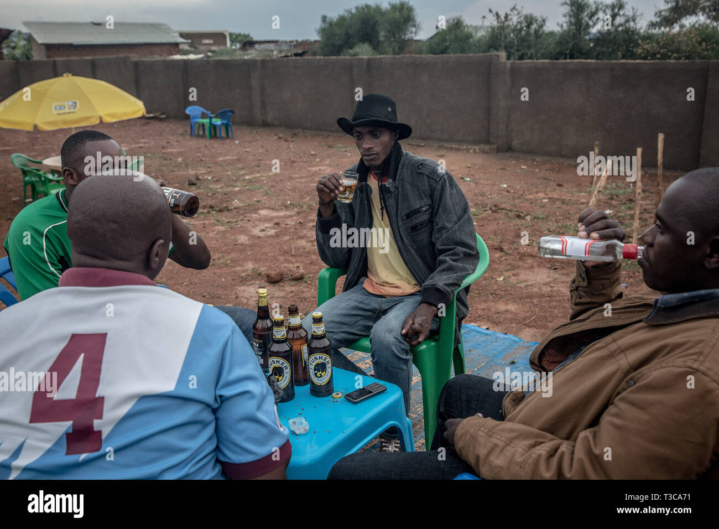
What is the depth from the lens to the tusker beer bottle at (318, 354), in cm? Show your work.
Edge pixels: (317, 311), (322, 397)
Physical size across the view ≈ 36.0 cm
Size in the image = √((322 − 317)² + (397 − 311)²) = 86 px
Focal length ≈ 590 px
Depth = focal length × physical size ÷ size in the image = 590 × 36.0 ÷ 86 = 247.0 cm
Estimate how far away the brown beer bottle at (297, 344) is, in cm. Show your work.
Edge pixels: (296, 304), (299, 386)
Physical size across the view ≈ 35.3 cm
Size in the image = √((299 − 296)² + (386 − 304)²) = 82 px
Depth = focal length × physical size ÷ size in the image = 590 × 35.3 ÷ 82 = 254.0 cm
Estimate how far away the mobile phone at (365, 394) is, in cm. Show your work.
Edge pixels: (347, 400), (383, 385)
Physical size across the view ≈ 16.6 cm
Size in the image = √((383 − 347)² + (400 − 385)²) = 39 px
Depth = focal length × physical size ÷ size in the image = 590 × 16.6 ÷ 39 = 251.1 cm
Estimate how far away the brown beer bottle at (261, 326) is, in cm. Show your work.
Edge pixels: (265, 288), (262, 370)
Physical size across the view ≈ 35.4 cm
Size in the image = √((265 − 262)² + (370 − 288)²) = 82 px
Depth = focal length × physical size ÷ size in the image = 590 × 35.4 ÷ 82 = 254.7 cm
